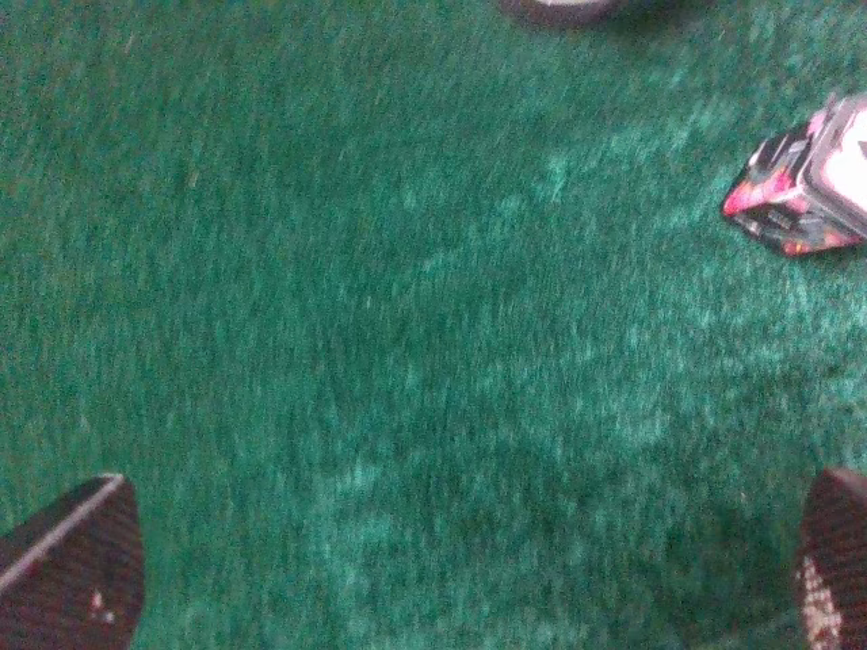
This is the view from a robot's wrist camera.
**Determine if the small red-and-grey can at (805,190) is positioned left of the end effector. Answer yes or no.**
no

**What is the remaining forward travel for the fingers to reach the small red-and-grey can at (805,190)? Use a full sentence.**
To be level with the small red-and-grey can at (805,190), the gripper must still advance 8.5 in.

